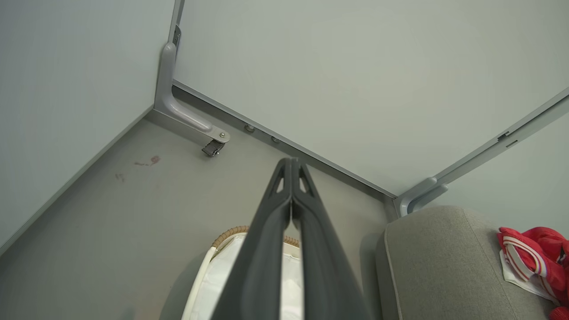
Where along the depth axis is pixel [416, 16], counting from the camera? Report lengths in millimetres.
483 millimetres

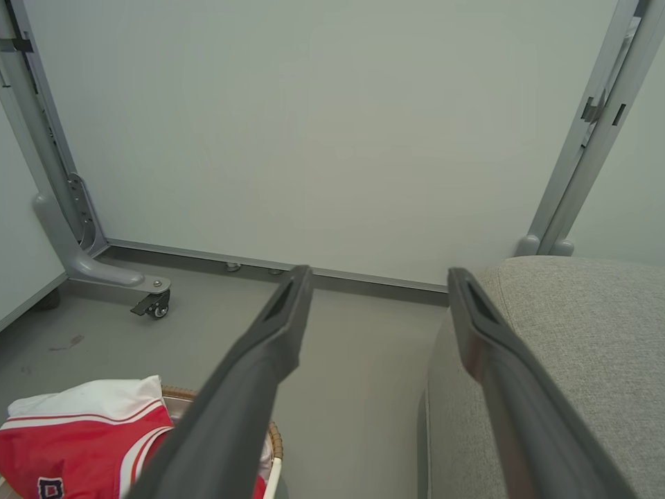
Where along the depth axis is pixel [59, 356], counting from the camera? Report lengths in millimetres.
677 millimetres

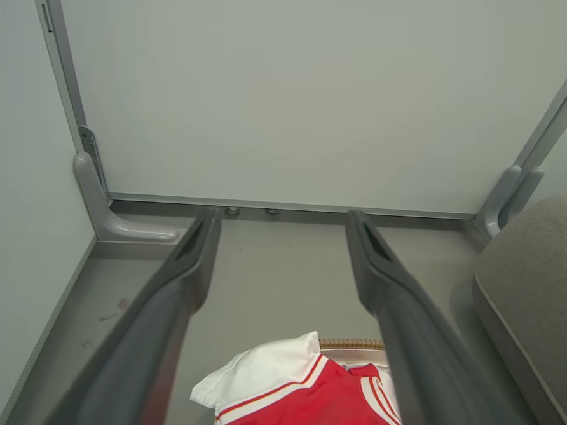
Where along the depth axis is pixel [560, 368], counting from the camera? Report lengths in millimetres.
431 millimetres

